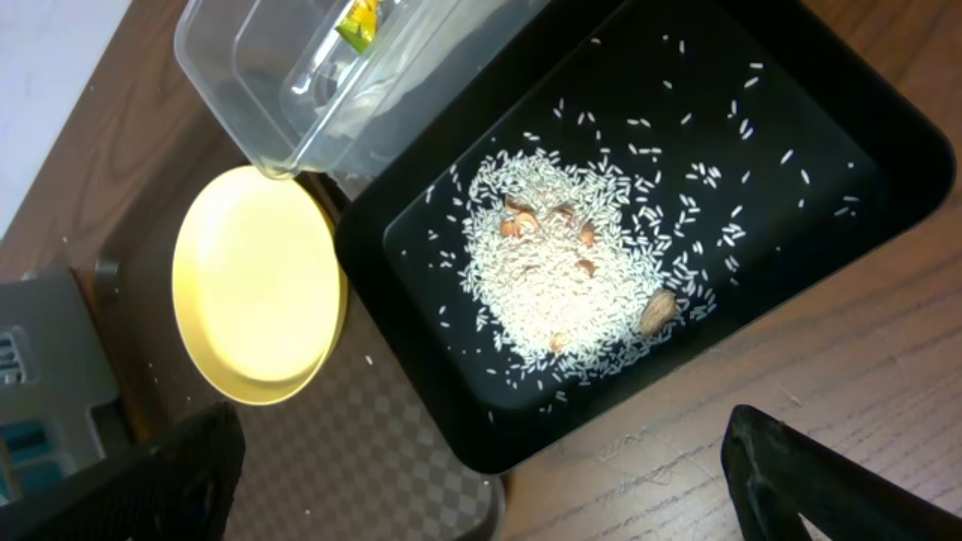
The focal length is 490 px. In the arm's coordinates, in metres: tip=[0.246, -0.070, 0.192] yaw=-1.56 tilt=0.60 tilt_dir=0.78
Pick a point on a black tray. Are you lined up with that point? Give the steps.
Black tray: at (592, 57)
Where the gripper would land if it went straight down: (630, 326)
Error right in the image ≈ -0.021 m
Error up in the image ≈ 0.156 m
Image right, in the arm's axes = (cos(yaw), sin(yaw)) = (cos(-1.56), sin(-1.56)) = (0.011, -1.000)
Image up, in the arm's axes = (-sin(yaw), cos(yaw)) = (1.000, 0.011)
Move = error right · image right + error up · image up = -0.021 · (0.011, -1.000) + 0.156 · (1.000, 0.011) = (0.156, 0.023) m
Goal = tip + move = (0.246, -0.070) + (0.156, 0.023) = (0.402, -0.047) m
Distance to move = √(0.156² + 0.023²) = 0.158 m
Lined up (within 0.02 m)? 0.158 ≥ 0.02, so no
